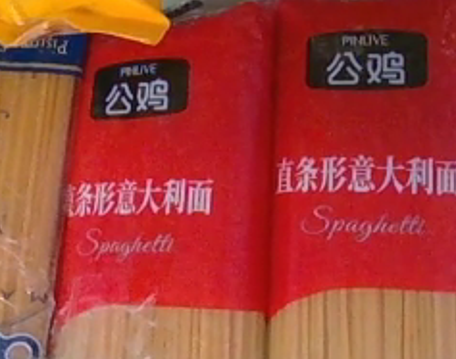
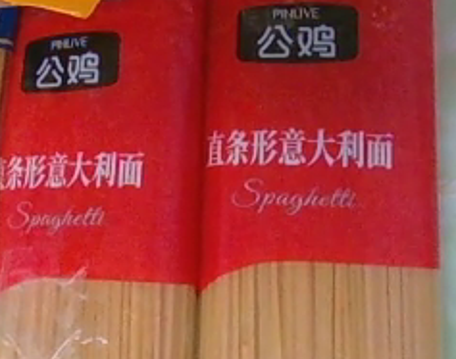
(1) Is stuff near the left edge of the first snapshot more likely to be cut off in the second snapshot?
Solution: yes
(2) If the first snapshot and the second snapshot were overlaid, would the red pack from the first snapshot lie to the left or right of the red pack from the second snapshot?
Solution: right
